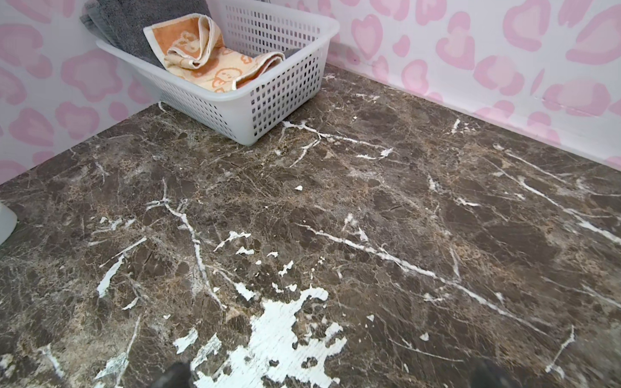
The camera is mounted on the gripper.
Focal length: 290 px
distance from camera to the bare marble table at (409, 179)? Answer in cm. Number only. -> 38.8
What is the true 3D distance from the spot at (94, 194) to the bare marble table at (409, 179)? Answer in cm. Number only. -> 44.6
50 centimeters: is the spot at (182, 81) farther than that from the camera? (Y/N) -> N.
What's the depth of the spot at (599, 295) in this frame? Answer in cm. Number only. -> 26.0
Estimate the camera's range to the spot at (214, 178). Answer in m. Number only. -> 0.428
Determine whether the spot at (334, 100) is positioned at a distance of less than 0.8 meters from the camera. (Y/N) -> Y.
